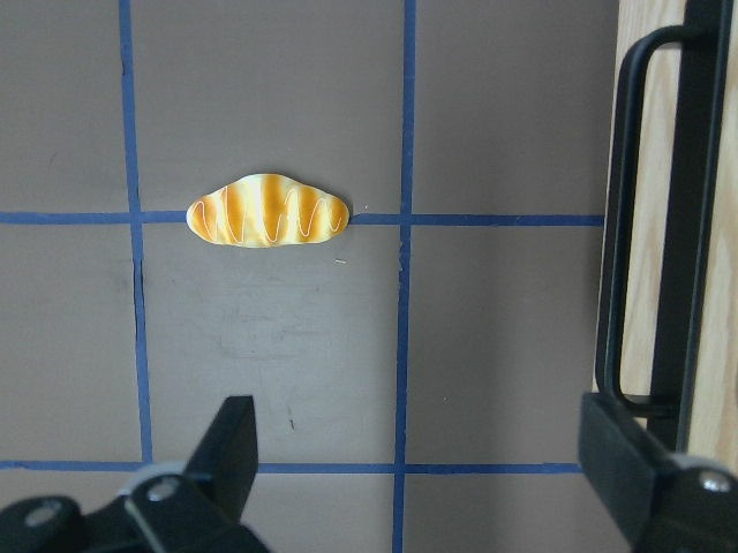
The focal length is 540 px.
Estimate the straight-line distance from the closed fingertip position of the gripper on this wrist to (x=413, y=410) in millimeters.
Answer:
346

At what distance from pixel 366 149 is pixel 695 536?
406 millimetres

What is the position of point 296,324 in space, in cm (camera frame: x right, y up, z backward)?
(-7.3, -4.4, -47.9)

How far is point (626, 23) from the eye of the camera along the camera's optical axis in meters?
0.39

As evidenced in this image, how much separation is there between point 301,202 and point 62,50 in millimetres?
235

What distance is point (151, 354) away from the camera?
48.3cm

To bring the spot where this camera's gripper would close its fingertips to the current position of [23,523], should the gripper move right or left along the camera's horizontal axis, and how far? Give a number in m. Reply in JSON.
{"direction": "left", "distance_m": 0.070}

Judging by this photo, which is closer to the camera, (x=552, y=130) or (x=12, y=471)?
(x=552, y=130)

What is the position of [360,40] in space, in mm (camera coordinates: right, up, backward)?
(-15, 192, -442)

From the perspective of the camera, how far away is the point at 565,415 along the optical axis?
494mm

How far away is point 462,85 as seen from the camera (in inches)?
17.61

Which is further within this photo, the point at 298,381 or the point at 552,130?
the point at 298,381

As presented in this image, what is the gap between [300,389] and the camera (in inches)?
19.27

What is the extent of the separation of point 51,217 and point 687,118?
0.48m

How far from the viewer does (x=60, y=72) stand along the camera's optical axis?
0.45 metres

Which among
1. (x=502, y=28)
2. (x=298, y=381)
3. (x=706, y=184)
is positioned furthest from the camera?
(x=298, y=381)

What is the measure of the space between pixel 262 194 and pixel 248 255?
6.5cm

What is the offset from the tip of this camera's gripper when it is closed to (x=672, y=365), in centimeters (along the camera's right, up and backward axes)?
(14.5, -1.0, -12.8)

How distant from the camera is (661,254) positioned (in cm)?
31.4

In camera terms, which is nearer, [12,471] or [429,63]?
[429,63]

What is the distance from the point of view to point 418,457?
0.50 meters

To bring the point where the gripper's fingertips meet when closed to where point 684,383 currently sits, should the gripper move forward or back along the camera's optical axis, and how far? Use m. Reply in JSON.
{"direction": "forward", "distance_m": 0.118}

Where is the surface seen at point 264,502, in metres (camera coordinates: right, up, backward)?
(-0.107, -0.215, -0.507)

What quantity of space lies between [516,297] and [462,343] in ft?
0.20

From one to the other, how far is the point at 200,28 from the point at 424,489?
17.72 inches

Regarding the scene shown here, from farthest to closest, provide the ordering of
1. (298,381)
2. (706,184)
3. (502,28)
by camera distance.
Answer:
(298,381)
(502,28)
(706,184)

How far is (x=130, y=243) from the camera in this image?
1.532 ft
